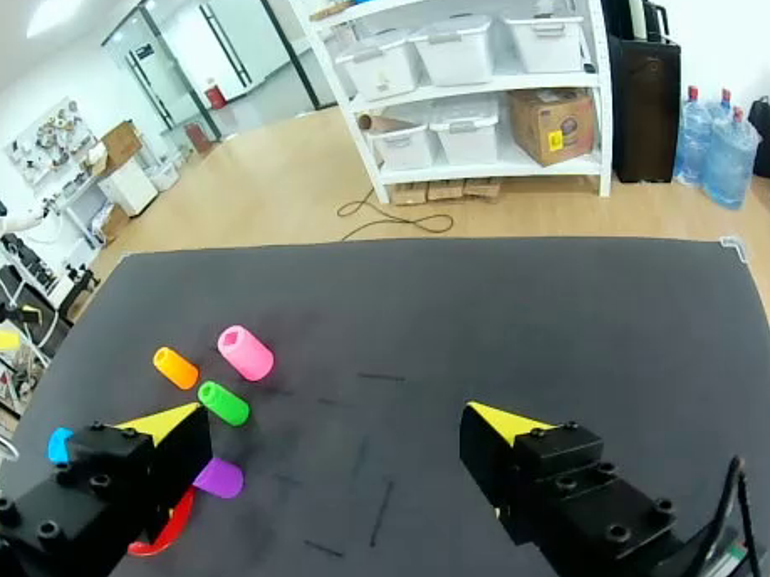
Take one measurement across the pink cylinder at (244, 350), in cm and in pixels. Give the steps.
True size ≈ 6.4 cm
Edge pixels: (224, 330), (267, 373)
Apparent size = √((267 - 224)² + (373 - 330)²) = 61 px
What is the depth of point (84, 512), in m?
0.045
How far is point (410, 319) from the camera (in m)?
0.346
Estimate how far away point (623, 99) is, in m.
0.922
